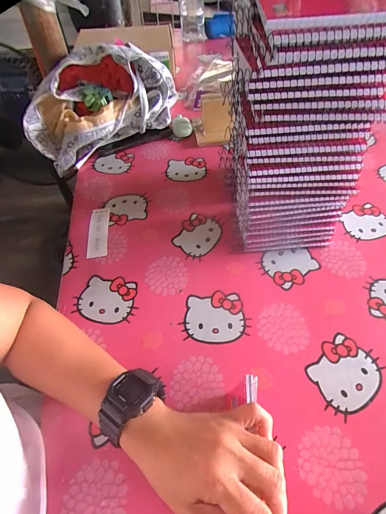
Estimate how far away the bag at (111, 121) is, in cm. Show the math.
Opposite edges: (25, 136), (165, 66)
Physical size ≈ 32.8 cm
Apparent size = √((165 − 25)² + (136 − 66)²) = 157 px
Focal length ≈ 300 px
Distance = focal length × physical size ÷ apparent size = 300 × 32.8 ÷ 157 = 62.7 cm
